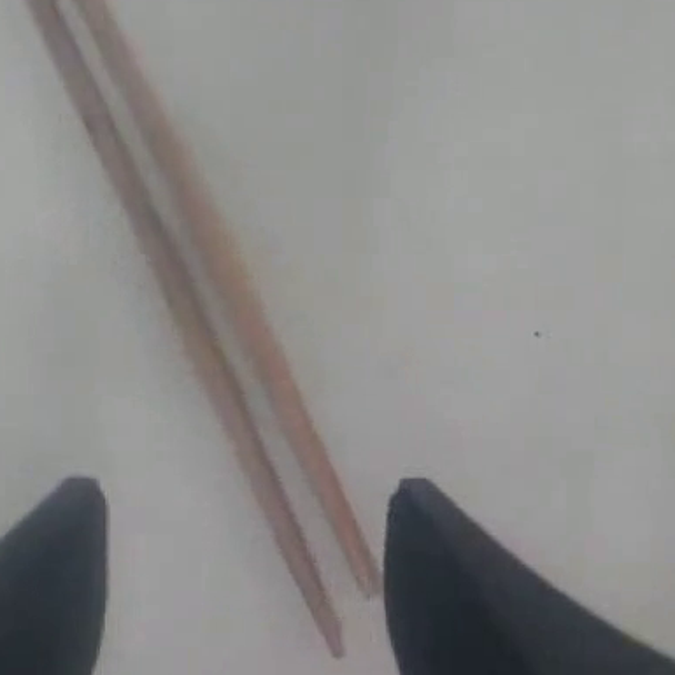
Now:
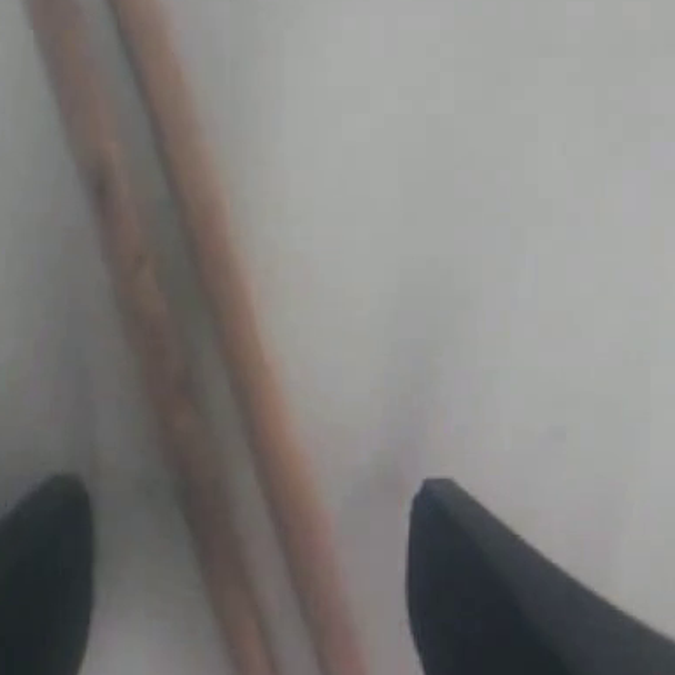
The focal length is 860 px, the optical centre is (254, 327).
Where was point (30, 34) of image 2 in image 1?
[17, 24]
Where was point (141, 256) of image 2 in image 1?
[102, 150]
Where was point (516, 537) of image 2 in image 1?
on the gripper
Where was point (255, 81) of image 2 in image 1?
[158, 29]
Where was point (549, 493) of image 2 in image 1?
[407, 281]
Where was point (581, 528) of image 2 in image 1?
[435, 304]
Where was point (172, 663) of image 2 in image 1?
[159, 399]
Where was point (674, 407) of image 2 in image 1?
[498, 213]
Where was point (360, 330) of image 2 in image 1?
[252, 182]
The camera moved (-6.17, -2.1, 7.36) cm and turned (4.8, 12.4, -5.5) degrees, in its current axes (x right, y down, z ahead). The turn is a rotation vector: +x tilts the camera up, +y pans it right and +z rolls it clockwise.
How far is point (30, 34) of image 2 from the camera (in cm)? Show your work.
Same point in image 1: (17, 24)
Lens distortion: small
Without the rotation = (17, 24) rotated by (-4.8, -12.4, 5.5) degrees = (-159, 50)
Parallax in x = -159 - 30 = -189 px
Pixels from centre = -159 - 254 = -413 px
Depth = (focal length * move right - pixels from centre * move ahead) / parallax = (860 * (-6.17) - (-413) * 7.36) / (-189) = (-5306.2 - (-3039.68)) / (-189) = -2266.52 / (-189) = 12.0 cm
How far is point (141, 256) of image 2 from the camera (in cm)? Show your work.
Same point in image 1: (102, 150)
Lens distortion: small
Without the rotation = (102, 150) rotated by (-4.8, -12.4, 5.5) degrees = (-81, 192)
Parallax in x = -81 - 141 = -222 px
Pixels from centre = -81 - 254 = -335 px
Depth = (focal length * move right - pixels from centre * move ahead) / parallax = (860 * (-6.17) - (-335) * 7.36) / (-222) = (-5306.2 - (-2465.6)) / (-222) = -2840.6 / (-222) = 12.8 cm
